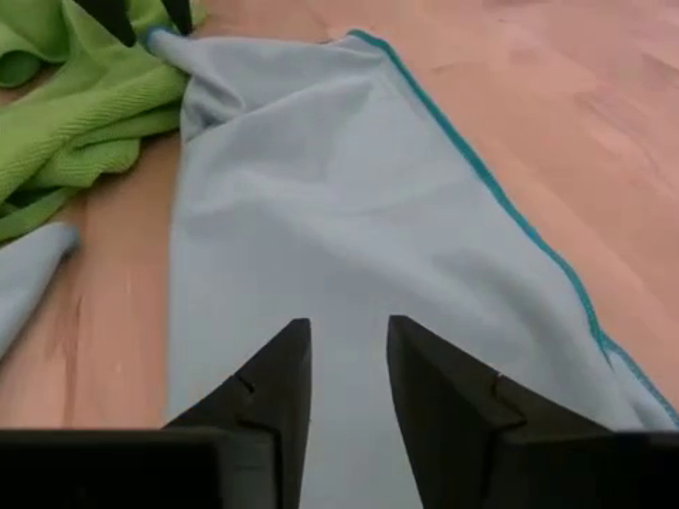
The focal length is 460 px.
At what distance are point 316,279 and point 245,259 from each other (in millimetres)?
36

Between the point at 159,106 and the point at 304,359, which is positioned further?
the point at 159,106

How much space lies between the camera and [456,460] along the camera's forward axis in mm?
70

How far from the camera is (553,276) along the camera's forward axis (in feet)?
0.66

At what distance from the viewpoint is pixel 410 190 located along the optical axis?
241 millimetres

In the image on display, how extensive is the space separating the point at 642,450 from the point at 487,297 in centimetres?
16.1

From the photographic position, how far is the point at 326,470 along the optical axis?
0.493ft

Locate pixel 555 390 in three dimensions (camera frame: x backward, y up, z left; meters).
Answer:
(-0.167, -0.048, -0.076)

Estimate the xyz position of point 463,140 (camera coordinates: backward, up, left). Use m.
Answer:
(-0.260, 0.063, -0.068)

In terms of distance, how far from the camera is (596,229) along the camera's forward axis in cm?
21.9

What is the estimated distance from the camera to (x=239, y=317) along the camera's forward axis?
19.1 cm

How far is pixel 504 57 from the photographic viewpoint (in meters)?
0.33

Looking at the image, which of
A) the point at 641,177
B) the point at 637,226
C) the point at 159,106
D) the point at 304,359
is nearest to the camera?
the point at 304,359

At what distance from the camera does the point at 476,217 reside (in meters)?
0.23

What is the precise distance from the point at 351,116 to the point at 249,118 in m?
0.06

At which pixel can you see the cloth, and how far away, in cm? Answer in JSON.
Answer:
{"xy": [330, 212], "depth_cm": 23.1}

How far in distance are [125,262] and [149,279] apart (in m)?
0.02

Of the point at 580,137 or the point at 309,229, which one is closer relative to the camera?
the point at 309,229
